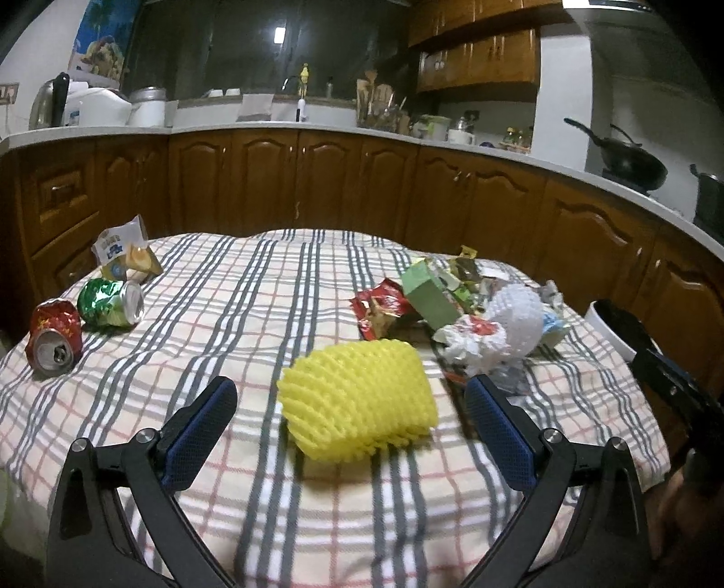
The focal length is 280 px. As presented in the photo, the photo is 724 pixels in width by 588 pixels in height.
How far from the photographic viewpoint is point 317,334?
0.284 meters

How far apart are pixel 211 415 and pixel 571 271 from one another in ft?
3.229

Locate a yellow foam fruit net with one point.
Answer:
(360, 394)

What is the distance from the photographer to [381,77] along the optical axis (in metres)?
1.695

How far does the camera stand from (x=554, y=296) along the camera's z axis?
1.022 ft

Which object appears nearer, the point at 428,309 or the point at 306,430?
the point at 306,430

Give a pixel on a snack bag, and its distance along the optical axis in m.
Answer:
[125,256], 0.283 m

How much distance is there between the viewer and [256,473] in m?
0.150

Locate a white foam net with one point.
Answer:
(518,317)

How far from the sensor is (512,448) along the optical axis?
0.214 ft

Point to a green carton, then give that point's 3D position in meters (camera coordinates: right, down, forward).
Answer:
(428, 301), at (0.079, 0.004, 0.270)

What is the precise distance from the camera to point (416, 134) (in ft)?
5.689

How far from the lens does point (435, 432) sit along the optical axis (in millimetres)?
193

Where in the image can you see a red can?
[54, 337]

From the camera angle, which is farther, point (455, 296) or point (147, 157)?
point (147, 157)

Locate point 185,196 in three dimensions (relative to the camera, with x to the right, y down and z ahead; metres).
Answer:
(-0.864, -0.539, 1.229)

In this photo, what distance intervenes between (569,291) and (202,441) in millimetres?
992

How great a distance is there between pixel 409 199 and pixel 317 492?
1685mm

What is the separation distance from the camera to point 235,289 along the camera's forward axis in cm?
34.0

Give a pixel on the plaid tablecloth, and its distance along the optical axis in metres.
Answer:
(254, 317), 0.297 metres

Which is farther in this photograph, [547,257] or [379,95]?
[379,95]

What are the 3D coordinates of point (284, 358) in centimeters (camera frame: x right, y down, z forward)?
(-5.8, 5.5, 24.6)

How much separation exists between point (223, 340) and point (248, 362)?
54 mm
